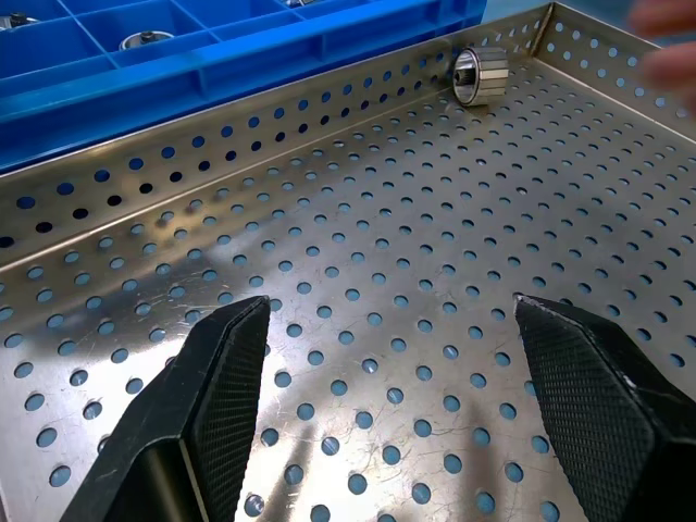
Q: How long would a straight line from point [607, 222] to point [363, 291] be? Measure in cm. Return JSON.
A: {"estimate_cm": 14.1}
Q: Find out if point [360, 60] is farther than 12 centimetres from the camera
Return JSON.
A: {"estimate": true}
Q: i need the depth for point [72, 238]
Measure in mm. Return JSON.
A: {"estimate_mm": 196}
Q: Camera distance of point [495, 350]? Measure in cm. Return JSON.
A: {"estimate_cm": 17.6}
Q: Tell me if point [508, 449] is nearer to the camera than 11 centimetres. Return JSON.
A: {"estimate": false}
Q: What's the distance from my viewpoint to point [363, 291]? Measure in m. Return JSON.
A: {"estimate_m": 0.190}
